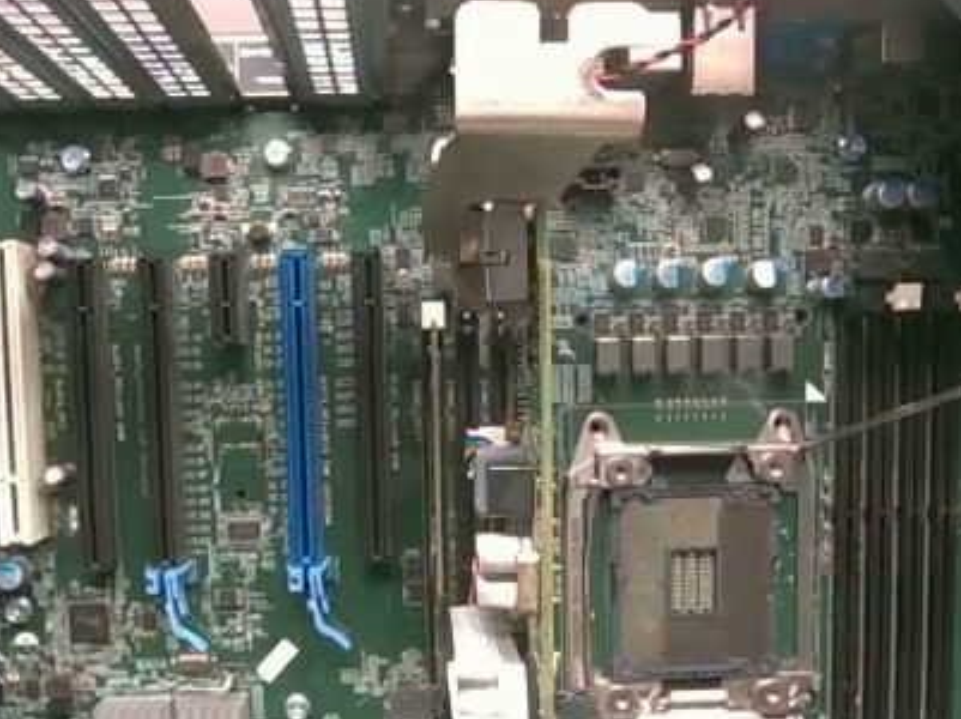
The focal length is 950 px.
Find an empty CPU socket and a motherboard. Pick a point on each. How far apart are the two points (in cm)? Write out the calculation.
Empty CPU socket: at (684, 578), depth ≈ 28.6 cm
Motherboard: at (250, 564), depth ≈ 28.2 cm
Gap across the image ≈ 13.0 cm
Depth gap = 28.6 - 28.2 = 0.4 cm
Distance = √(gap across the image² + depth gap²) = √(13.0² + 0.4²) = 13.0 cm
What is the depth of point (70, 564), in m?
0.280
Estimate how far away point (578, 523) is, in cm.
28.4
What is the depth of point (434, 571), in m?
0.279
